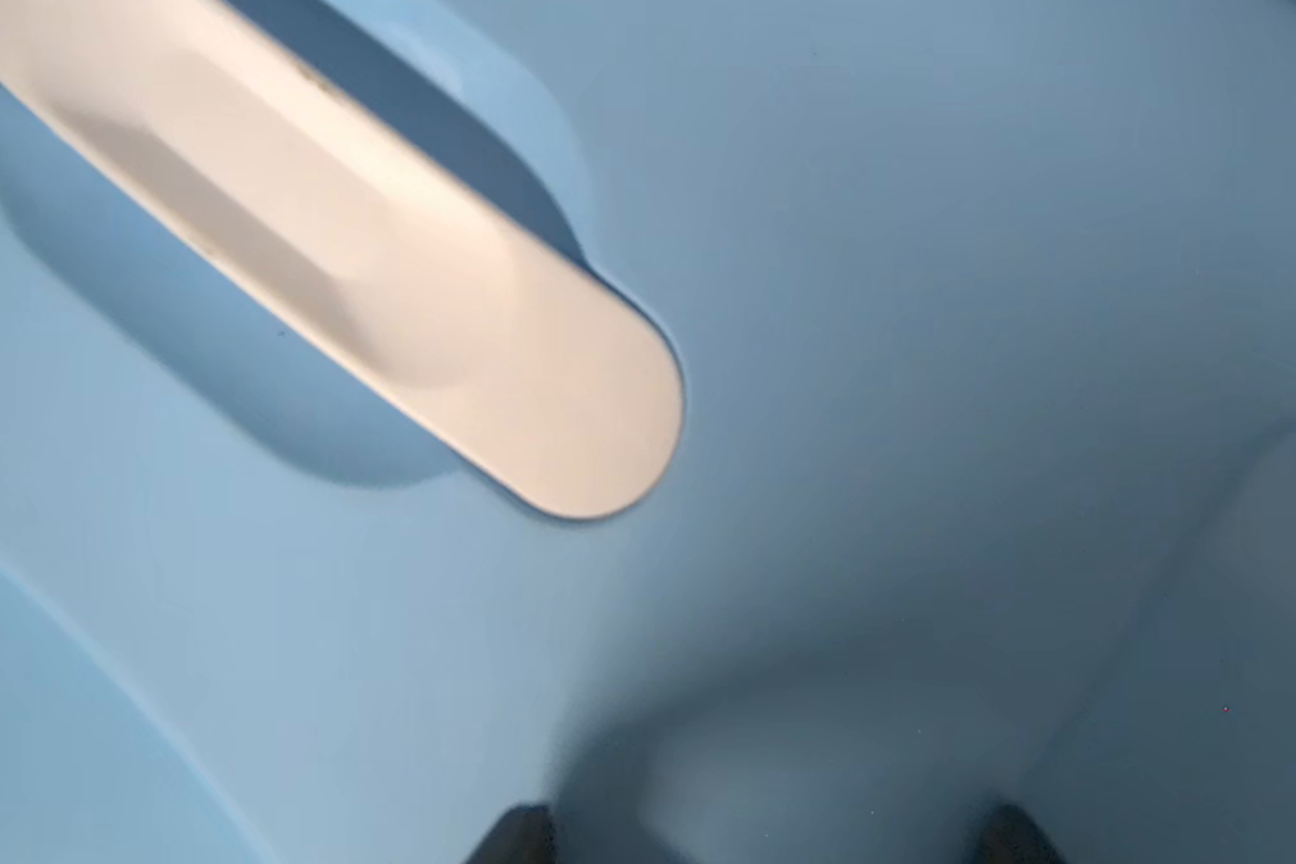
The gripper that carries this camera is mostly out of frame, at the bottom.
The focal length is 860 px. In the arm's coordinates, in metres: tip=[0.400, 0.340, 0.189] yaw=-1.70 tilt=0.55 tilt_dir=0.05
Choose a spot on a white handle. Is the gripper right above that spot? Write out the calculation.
White handle: pixel (387, 263)
Where the gripper would land: (757, 852)
Offset right in the image ≈ -0.042 m
Offset up in the image ≈ 0.062 m
Image right, in the arm's axes = (cos(yaw), sin(yaw)) = (cos(-1.70), sin(-1.70)) = (-0.129, -0.992)
Image up, in the arm's axes = (-sin(yaw), cos(yaw)) = (0.992, -0.129)
Move = offset right × image right + offset up × image up = -0.042 × (-0.129, -0.992) + 0.062 × (0.992, -0.129) = (0.067, 0.034) m
Target = tip + move = (0.400, 0.340) + (0.067, 0.034) = (0.467, 0.374) m
Distance to move = √(0.067² + 0.034²) = 0.075 m
Lined up (within 0.02 m)? 0.075 ≥ 0.02, so no
